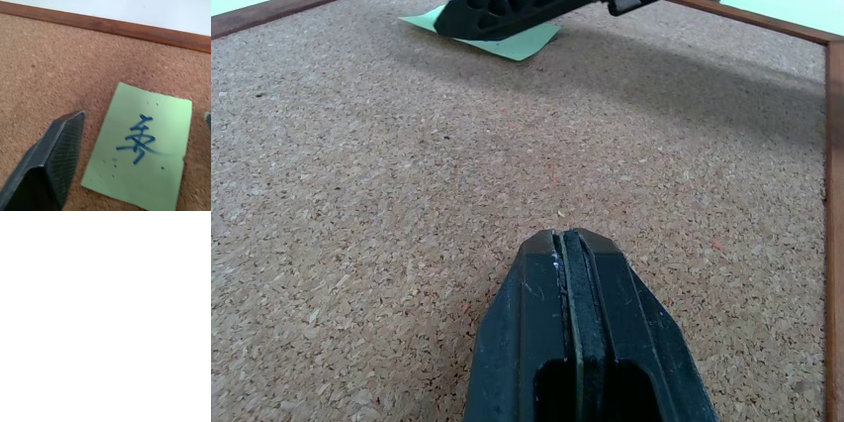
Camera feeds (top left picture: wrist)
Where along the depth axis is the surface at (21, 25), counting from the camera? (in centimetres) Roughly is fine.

Estimated at 18 cm.

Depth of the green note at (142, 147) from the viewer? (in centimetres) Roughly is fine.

About 10 cm from the camera.

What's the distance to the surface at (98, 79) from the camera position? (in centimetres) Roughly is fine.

The camera is 13 cm from the surface at (98, 79).

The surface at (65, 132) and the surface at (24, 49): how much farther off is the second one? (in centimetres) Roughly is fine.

Looks like 8 cm.

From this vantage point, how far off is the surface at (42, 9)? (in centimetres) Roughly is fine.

Around 18 cm.

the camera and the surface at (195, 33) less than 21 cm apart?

yes

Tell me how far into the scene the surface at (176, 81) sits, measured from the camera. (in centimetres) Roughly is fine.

Around 12 cm.

